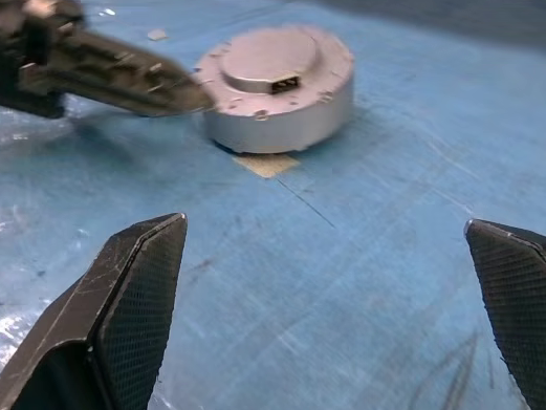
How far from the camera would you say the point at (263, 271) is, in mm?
That's 166 millimetres.
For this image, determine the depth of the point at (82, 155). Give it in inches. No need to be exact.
9 inches from the camera.
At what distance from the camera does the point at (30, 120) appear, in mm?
264 millimetres or so.
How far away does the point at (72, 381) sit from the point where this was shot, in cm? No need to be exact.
That's 6 centimetres.
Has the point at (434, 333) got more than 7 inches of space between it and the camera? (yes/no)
No.
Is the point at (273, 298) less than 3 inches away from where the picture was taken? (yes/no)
No.
